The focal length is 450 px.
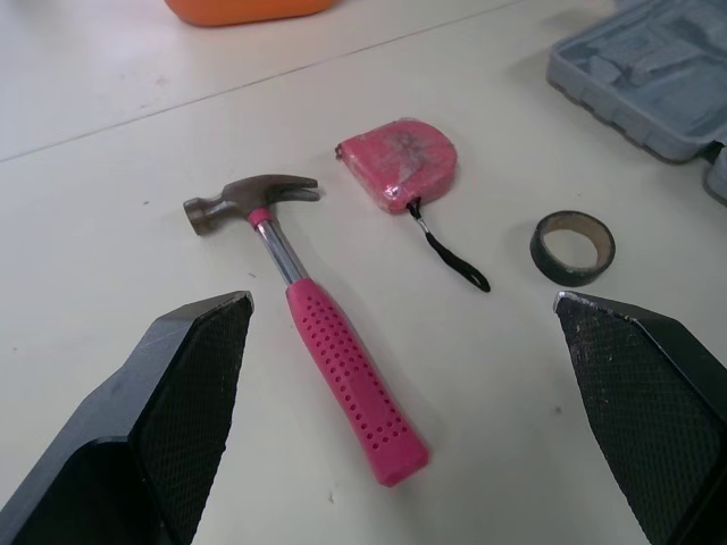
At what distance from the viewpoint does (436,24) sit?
1.202 ft

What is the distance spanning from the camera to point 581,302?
0.292 feet

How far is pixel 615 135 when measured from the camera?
28.9 centimetres

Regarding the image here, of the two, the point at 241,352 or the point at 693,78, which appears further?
the point at 693,78

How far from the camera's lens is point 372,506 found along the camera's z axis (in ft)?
0.56

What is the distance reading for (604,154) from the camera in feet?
0.91

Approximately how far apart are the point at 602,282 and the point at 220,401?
8.40 inches

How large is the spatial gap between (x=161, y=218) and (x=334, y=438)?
0.522ft

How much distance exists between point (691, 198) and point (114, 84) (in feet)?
1.32

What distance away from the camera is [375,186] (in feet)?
0.82

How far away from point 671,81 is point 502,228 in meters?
0.19

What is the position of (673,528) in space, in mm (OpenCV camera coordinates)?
(47, 39, 64)

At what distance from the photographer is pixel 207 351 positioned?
7.6 cm

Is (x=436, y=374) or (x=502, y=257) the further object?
(x=502, y=257)

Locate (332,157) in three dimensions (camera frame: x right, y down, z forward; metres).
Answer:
(-0.018, -0.071, 0.280)

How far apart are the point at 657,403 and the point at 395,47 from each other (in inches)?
13.55

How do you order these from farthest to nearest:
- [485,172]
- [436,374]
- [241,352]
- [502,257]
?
[485,172] → [502,257] → [436,374] → [241,352]

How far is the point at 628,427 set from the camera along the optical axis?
2.96 inches

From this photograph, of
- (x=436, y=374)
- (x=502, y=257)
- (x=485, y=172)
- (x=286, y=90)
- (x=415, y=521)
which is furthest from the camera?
(x=286, y=90)

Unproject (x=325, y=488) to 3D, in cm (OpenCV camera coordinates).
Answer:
(-1.4, 8.7, 17.3)

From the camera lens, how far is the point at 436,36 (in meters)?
0.36

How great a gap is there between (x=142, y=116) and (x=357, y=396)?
25.4 centimetres

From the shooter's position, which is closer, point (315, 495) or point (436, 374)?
point (315, 495)
